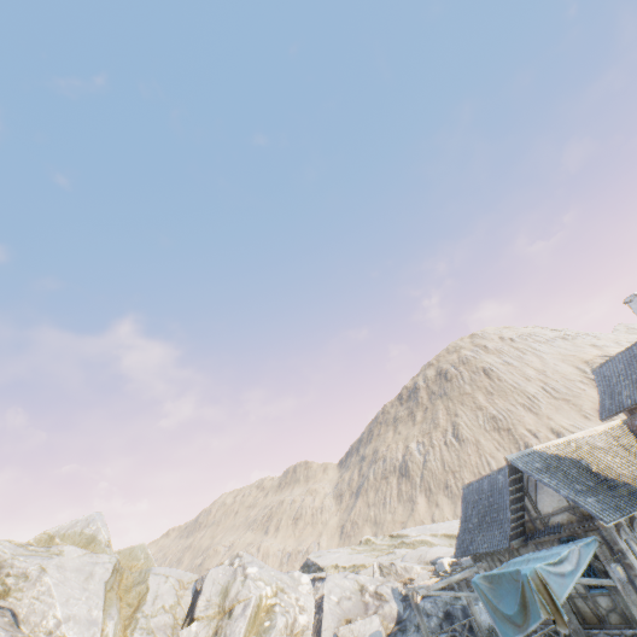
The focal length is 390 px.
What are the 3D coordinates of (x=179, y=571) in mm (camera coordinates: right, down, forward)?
(-9175, 16563, 25692)

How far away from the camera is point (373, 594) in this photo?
24.4 metres

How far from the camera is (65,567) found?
2117cm

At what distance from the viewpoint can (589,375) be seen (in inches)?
3161

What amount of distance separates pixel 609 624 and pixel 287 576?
55.1 ft

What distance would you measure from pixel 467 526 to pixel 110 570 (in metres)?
20.5

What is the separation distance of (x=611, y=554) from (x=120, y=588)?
25211mm

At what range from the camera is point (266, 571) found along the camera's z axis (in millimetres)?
24452

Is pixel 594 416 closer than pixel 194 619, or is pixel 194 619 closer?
pixel 194 619

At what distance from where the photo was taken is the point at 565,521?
15.3 metres

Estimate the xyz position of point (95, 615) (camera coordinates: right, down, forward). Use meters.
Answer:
(-11.25, 14.98, 19.74)

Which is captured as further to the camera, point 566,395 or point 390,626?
point 566,395

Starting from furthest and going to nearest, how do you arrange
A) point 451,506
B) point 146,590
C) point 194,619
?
point 451,506 > point 146,590 > point 194,619

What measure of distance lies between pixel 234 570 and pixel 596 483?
20.4 meters

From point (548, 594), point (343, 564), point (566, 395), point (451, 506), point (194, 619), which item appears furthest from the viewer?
point (566, 395)

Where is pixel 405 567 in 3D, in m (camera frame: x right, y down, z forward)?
(5.99, 17.17, 27.28)

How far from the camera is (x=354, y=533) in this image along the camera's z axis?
79.7m

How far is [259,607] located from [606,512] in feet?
59.3

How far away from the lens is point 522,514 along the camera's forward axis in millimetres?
17001

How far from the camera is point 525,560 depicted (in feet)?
47.1

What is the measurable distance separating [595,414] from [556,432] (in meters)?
7.90

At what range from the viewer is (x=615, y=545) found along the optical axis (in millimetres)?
13451

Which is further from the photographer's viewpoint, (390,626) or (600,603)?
(390,626)
